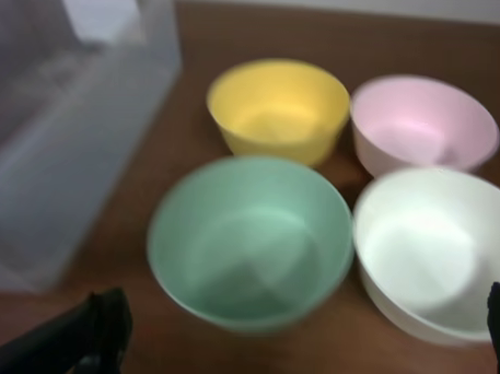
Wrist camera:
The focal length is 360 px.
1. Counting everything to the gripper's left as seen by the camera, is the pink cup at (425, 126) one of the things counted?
no
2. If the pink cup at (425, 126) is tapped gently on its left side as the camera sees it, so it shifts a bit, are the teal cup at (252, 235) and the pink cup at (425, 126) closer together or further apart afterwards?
further apart
